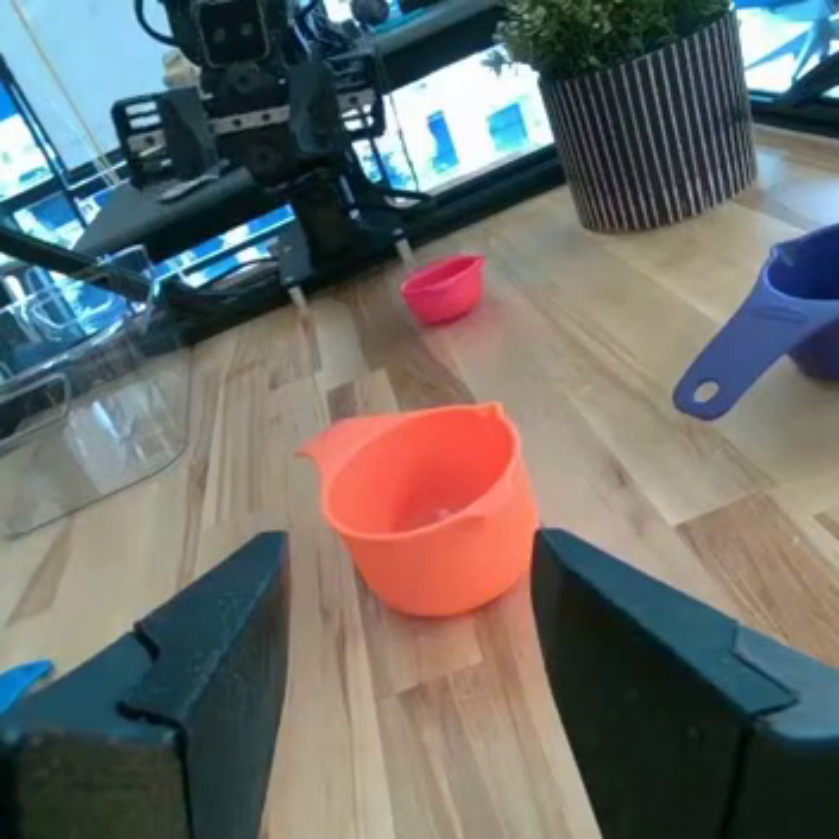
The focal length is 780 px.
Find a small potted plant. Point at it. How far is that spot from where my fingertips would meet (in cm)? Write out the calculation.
Where the fingertips would meet: pixel (424, 565), depth ≈ 10.9 cm
Small potted plant: pixel (635, 60), depth ≈ 48.6 cm
Forward = object depth − fingertip depth = 48.6 − 10.9 = 37.7 cm
Right of the fingertips ≈ 17.0 cm
Down from the fingertips ≈ -25.5 cm
Distance = √(forward² + right² + down²) = √(37.7² + 17.0² + (-25.5)²) = 48.6 cm
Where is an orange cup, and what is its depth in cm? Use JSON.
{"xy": [393, 514], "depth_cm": 35.3}
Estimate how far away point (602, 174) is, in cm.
54.5
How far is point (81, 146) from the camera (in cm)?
334.9
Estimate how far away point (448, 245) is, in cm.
70.1
